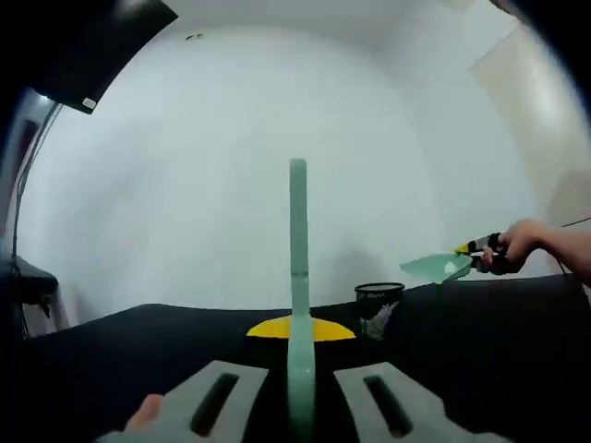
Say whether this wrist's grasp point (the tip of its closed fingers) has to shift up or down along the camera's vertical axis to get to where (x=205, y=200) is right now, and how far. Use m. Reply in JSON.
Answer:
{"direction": "up", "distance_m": 0.132}

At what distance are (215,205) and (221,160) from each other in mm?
156

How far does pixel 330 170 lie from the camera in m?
0.668

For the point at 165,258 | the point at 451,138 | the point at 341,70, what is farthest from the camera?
the point at 341,70

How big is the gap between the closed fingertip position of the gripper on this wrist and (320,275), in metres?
0.495

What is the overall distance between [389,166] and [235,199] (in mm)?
626

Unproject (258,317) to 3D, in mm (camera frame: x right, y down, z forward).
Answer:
(-114, 234, 454)

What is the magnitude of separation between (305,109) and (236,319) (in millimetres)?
778

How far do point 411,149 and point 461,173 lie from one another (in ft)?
0.945

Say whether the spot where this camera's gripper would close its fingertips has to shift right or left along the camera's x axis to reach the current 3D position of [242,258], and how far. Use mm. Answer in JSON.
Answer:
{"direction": "left", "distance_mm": 174}

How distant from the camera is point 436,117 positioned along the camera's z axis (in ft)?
2.267

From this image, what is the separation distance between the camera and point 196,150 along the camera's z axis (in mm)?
559

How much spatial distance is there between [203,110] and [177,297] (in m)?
0.680

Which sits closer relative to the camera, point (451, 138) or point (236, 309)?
point (236, 309)

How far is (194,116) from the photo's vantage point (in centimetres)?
57.3

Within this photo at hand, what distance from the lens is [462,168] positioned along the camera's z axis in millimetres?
607

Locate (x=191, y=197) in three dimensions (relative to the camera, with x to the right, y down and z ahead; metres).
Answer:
(-0.347, -0.092, 0.538)

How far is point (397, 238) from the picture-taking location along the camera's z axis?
0.700 meters

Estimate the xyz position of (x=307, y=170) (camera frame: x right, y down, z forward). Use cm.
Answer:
(1.9, -19.4, 64.6)

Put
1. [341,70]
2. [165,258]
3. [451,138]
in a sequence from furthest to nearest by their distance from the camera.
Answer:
[341,70]
[451,138]
[165,258]

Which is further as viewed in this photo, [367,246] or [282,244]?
[367,246]

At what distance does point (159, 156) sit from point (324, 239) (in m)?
0.656

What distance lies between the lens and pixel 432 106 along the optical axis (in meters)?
0.690

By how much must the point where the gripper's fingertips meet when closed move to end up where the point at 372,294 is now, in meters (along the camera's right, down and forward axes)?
(0.120, 0.063, 0.173)

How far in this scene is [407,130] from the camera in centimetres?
83.4

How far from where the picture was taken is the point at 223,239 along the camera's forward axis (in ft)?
1.793

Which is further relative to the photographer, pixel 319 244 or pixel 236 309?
pixel 319 244
